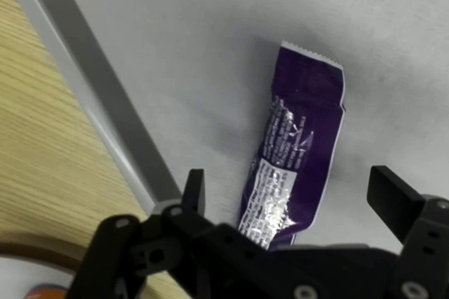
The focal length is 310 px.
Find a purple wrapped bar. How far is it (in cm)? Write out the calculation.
Pixel: (315, 131)
Endpoints: (261, 141), (332, 159)
Size in the image = sqrt((332 - 261)**2 + (159 - 141)**2) = 73 px
True size ~ 3.8 cm
Depth = focal length * true size / size in the image = 310 * 3.8 / 73 = 16.1 cm
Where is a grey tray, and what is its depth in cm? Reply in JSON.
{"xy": [410, 94], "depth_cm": 16.5}
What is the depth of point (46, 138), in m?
0.192
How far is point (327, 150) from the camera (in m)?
0.158
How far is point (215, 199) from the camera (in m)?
0.198
